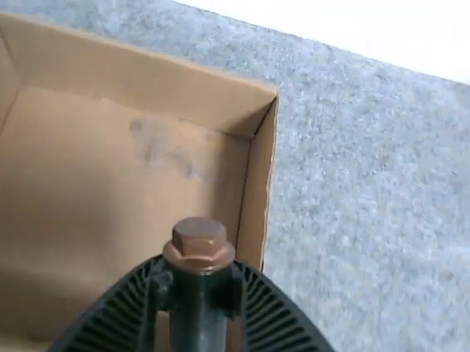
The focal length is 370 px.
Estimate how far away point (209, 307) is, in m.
0.10
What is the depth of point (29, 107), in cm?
23.3
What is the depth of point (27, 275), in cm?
19.9
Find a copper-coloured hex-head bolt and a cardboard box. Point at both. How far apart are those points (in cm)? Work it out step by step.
Copper-coloured hex-head bolt: pixel (198, 249), depth ~ 10.0 cm
Cardboard box: pixel (92, 141), depth ~ 23.4 cm
Difference across the image ~ 9.0 cm
Depth difference = 23.4 - 10.0 = 13.4 cm
Straight-line distance = sqrt(difference across the image**2 + depth difference**2) = sqrt(9.0**2 + 13.4**2) = 16.1 cm
